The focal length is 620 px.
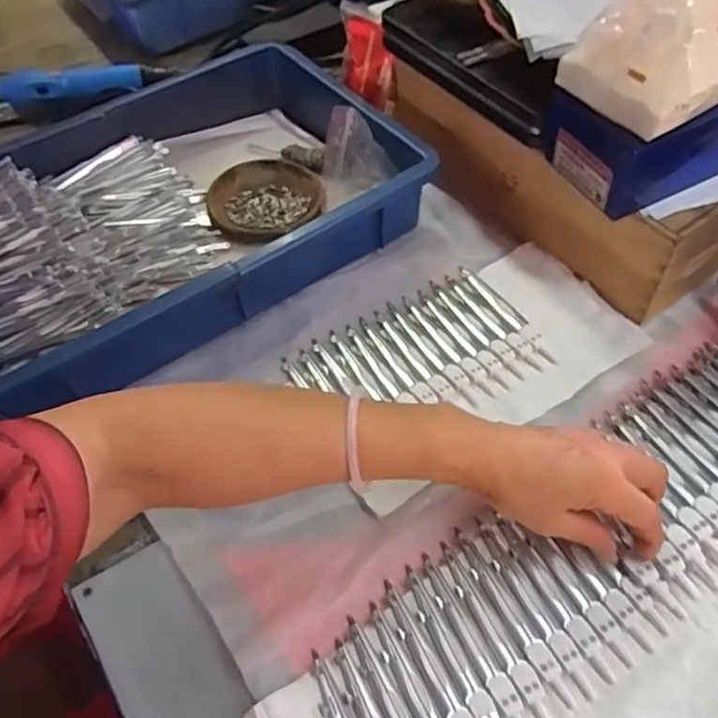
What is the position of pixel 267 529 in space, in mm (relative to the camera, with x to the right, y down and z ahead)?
(-65, 124, 437)

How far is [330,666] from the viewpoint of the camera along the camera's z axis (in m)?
0.377

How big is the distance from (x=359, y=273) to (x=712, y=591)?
1.256 ft

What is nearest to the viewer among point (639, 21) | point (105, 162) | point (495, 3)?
point (639, 21)

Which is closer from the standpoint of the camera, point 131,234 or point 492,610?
point 492,610

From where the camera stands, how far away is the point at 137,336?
483 millimetres

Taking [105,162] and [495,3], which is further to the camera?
[105,162]

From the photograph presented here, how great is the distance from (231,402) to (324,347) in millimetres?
205

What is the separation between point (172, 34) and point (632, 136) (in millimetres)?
666

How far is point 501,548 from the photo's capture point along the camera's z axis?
0.418 meters

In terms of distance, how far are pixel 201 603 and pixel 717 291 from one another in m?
0.497

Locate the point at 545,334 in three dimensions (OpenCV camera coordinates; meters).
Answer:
(0.161, -0.019, 0.532)

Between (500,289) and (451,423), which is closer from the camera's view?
(451,423)

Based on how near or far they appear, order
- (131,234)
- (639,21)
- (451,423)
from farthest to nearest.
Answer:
1. (131,234)
2. (639,21)
3. (451,423)

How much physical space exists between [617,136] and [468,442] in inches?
9.94

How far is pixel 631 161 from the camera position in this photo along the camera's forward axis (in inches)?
17.24

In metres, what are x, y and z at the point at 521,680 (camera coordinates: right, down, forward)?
(0.099, 0.197, 0.356)

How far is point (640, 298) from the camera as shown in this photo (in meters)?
0.509

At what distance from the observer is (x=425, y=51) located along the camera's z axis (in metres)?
0.585

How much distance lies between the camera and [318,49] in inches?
32.25

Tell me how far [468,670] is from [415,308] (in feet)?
1.025

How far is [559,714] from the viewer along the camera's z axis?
34.7 cm

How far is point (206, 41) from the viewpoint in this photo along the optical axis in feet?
2.864
